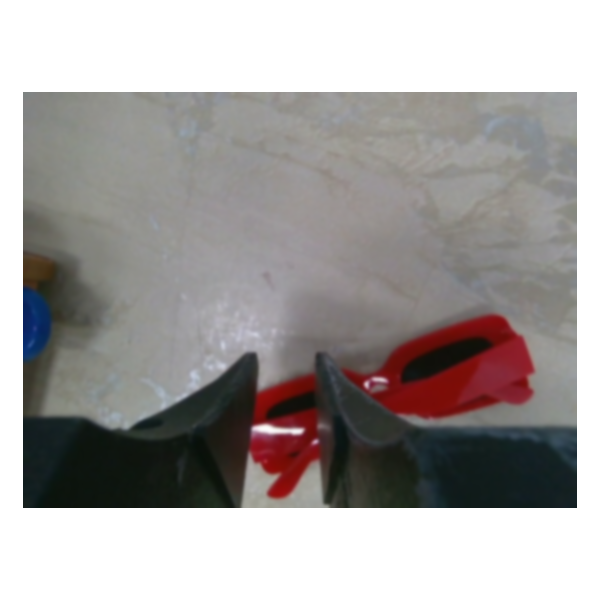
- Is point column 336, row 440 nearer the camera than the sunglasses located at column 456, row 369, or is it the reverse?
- point column 336, row 440
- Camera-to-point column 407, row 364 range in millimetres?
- around 176 millimeters
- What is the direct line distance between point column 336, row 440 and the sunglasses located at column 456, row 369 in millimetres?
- around 111 millimeters
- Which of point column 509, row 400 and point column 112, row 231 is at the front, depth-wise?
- point column 509, row 400
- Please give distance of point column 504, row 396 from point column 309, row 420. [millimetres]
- around 97 millimeters
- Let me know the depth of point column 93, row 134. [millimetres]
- around 191 millimeters
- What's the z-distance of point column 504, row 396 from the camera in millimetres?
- around 163 millimeters
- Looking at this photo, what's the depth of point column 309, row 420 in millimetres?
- around 165 millimeters
